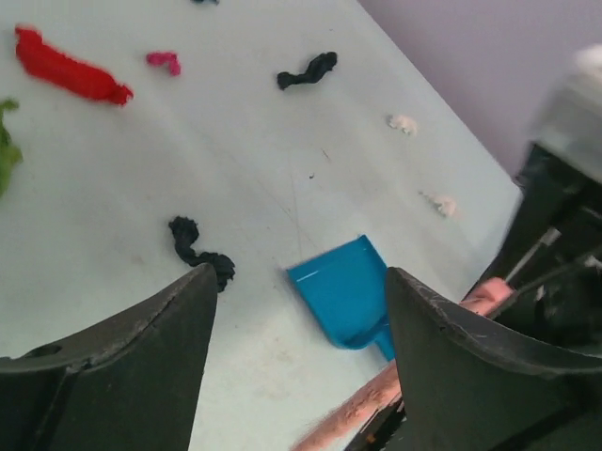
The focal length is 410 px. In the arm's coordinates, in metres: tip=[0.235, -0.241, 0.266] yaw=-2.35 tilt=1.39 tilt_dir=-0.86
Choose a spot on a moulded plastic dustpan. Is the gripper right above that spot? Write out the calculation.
Moulded plastic dustpan: at (339, 279)
Going straight down, the gripper lands at: (176, 373)
Gap right in the image: about 0.170 m
Gap up in the image: about 0.114 m
Image right, in the arm's axes = (cos(yaw), sin(yaw)) = (cos(-2.35), sin(-2.35)) = (-0.703, -0.711)
Image up, in the arm's axes = (-sin(yaw), cos(yaw)) = (0.711, -0.703)
Move = gap right * image right + gap up * image up = 0.170 * (-0.703, -0.711) + 0.114 * (0.711, -0.703) = (-0.038, -0.201) m
Goal = tip + move = (0.235, -0.241) + (-0.038, -0.201) = (0.197, -0.442) m
Length of the move = sqrt((-0.038)^2 + (-0.201)^2) = 0.205 m
Lined up (within 0.02 m)? 0.205 >= 0.02, so no
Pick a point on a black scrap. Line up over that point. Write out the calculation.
Black scrap: at (183, 225)
Going straight down, the gripper lands at: (176, 373)
Gap right in the image: about -0.013 m
Gap up in the image: about 0.143 m
Image right, in the arm's axes = (cos(yaw), sin(yaw)) = (cos(-2.35), sin(-2.35)) = (-0.703, -0.711)
Image up, in the arm's axes = (-sin(yaw), cos(yaw)) = (0.711, -0.703)
Move = gap right * image right + gap up * image up = -0.013 * (-0.703, -0.711) + 0.143 * (0.711, -0.703) = (0.111, -0.091) m
Goal = tip + move = (0.235, -0.241) + (0.111, -0.091) = (0.346, -0.332) m
Length of the move = sqrt(0.111^2 + (-0.091)^2) = 0.144 m
Lined up already (within 0.02 m)? 0.144 >= 0.02, so no
